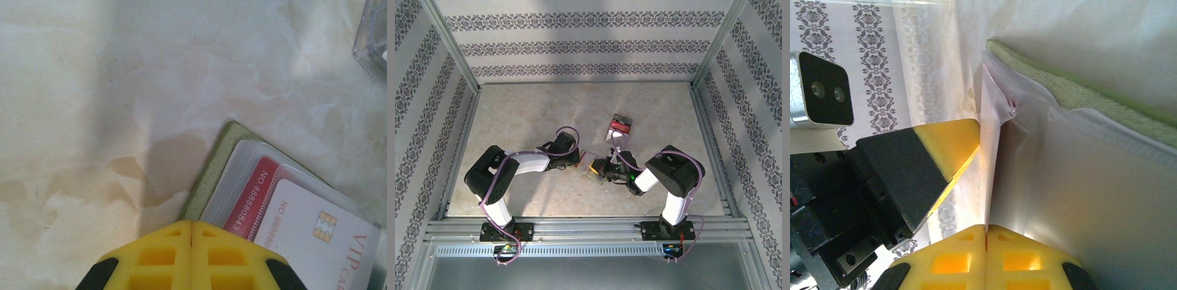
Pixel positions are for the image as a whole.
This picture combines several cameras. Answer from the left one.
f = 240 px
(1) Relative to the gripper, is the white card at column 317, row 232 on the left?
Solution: Nope
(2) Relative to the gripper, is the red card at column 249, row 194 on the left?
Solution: Nope
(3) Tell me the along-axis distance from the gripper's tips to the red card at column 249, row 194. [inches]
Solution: 0.3
